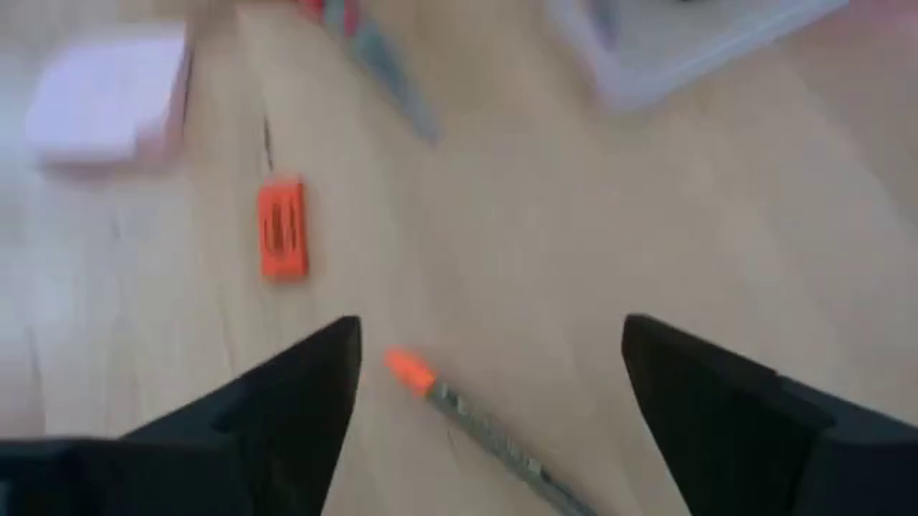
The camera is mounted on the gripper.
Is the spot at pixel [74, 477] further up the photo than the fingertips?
No.

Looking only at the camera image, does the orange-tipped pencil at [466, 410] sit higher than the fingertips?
No.

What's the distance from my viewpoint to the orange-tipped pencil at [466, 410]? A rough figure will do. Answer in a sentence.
The depth is 8 inches.

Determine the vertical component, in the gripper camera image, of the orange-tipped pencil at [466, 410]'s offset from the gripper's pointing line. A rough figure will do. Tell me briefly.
A correction of 3 inches down.

